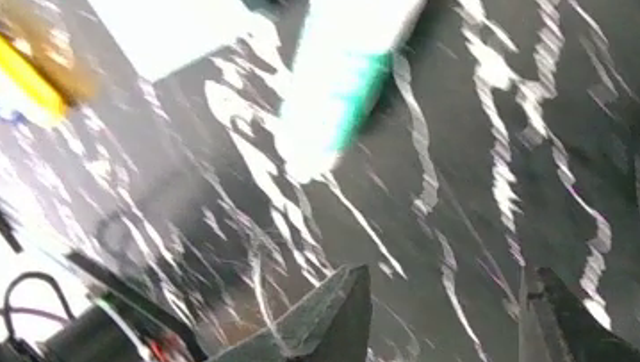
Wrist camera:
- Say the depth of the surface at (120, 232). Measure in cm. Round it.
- ~51 cm
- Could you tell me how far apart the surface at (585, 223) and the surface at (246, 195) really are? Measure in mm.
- ~169 mm
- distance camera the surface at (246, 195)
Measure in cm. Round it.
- ~31 cm
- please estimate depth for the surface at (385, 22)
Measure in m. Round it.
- ~0.16 m
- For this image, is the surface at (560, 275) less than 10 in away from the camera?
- Yep
